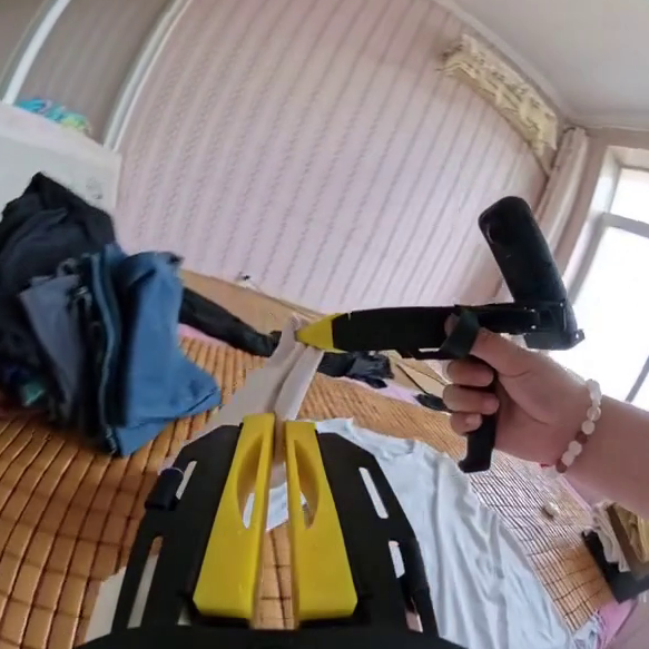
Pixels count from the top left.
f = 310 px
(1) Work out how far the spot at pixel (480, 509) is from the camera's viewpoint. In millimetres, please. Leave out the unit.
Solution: 658
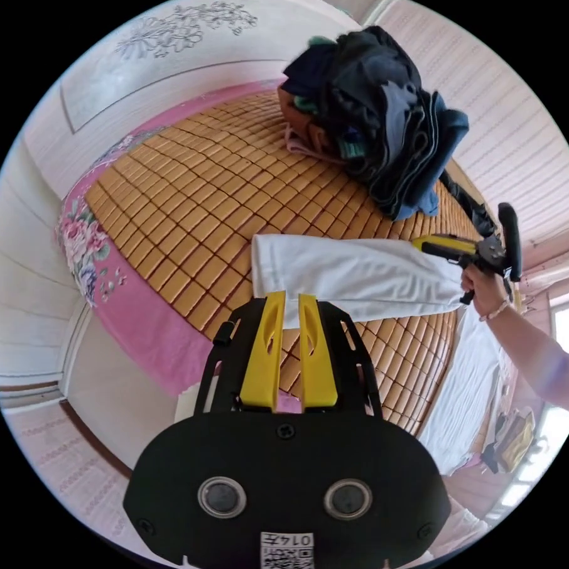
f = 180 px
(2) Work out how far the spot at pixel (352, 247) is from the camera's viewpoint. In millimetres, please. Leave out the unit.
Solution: 306
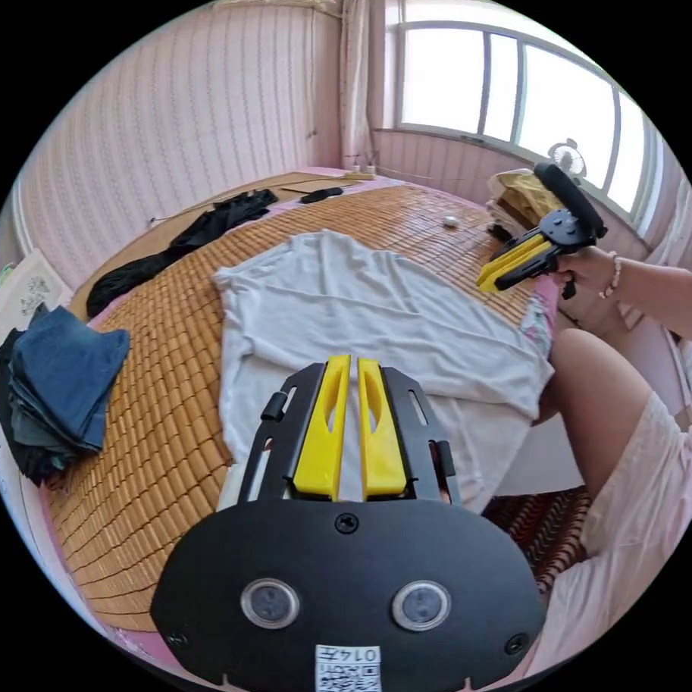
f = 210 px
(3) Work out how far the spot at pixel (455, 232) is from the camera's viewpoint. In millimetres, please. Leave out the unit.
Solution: 665
